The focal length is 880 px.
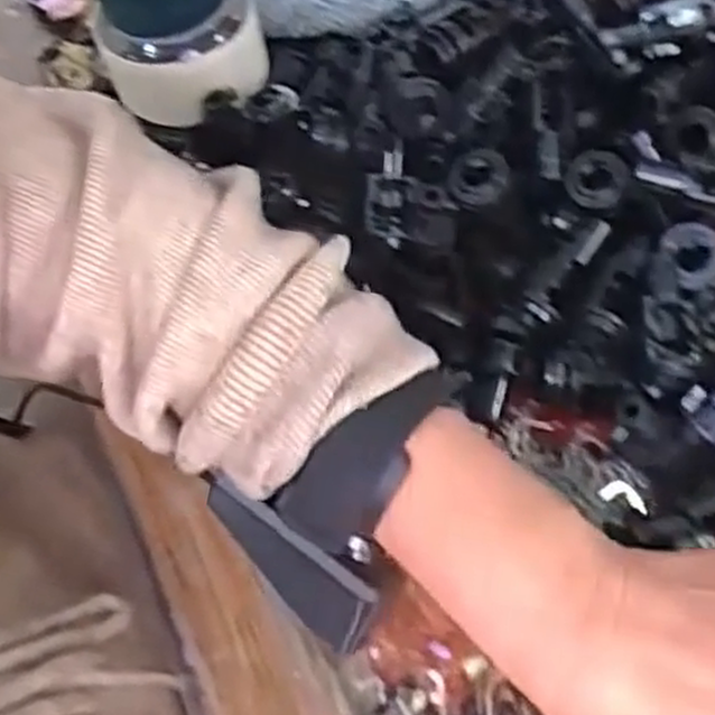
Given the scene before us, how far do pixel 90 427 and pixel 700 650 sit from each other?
25.5 cm

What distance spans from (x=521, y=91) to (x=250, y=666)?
0.845ft

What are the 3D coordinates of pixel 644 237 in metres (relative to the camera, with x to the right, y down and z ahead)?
(0.125, -0.052, 0.370)

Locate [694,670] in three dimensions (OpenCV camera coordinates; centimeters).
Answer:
(9.3, 8.6, 24.6)

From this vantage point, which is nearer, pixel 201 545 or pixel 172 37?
pixel 201 545

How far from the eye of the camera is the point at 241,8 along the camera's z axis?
17.05 inches

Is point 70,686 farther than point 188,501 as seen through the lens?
No

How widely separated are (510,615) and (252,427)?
0.302 ft

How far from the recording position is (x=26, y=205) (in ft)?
0.84

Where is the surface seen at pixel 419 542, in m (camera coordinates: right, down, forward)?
(0.019, 0.053, 0.263)

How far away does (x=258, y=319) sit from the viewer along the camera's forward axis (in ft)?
0.85

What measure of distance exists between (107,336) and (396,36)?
0.848 ft

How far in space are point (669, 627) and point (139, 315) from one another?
178 mm

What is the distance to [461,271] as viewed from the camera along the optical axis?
0.39m

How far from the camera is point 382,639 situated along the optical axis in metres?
0.35

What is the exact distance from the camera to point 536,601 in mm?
255

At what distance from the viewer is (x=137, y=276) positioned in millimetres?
268

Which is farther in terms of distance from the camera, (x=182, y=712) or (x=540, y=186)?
(x=540, y=186)

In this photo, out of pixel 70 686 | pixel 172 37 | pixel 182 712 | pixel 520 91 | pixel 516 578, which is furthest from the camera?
pixel 172 37

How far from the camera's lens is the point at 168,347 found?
26.3 centimetres

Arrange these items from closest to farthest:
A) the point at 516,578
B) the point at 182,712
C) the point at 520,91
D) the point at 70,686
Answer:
the point at 516,578
the point at 70,686
the point at 182,712
the point at 520,91

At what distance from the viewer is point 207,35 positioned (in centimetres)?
42.4

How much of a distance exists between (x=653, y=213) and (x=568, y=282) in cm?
4.6
